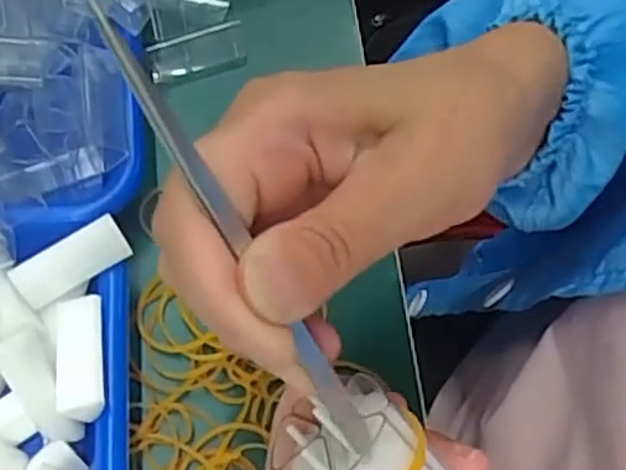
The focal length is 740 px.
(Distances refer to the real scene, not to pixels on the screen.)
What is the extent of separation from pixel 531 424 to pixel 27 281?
215mm

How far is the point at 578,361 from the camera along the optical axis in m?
0.299

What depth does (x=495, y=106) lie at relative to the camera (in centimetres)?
21.1

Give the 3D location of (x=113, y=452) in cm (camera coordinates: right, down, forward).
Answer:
(-7.5, 8.1, 26.9)

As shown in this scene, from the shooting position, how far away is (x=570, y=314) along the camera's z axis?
312 millimetres

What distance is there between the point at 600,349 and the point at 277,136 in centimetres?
16.2

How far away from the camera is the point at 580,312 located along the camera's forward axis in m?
0.302

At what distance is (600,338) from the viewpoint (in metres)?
0.281

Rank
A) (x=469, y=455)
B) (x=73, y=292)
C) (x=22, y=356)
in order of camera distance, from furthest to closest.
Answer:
(x=73, y=292), (x=22, y=356), (x=469, y=455)

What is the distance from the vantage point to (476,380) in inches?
16.36

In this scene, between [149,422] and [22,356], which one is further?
[149,422]

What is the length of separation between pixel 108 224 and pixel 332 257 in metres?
0.137

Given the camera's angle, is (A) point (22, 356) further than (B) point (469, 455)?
Yes

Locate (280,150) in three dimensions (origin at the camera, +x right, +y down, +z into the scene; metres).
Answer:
(-0.008, -0.021, 0.186)

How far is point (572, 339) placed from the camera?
1.012 feet

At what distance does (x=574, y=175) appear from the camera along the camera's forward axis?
27.7 centimetres

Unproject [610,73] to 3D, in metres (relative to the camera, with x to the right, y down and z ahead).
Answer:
(0.100, -0.054, 0.266)

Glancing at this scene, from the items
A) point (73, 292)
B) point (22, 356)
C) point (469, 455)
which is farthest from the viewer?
point (73, 292)

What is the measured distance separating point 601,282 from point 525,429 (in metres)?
0.076

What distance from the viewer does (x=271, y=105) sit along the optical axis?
0.189 m

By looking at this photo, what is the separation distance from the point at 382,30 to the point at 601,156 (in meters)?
0.461

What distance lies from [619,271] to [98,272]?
196 millimetres
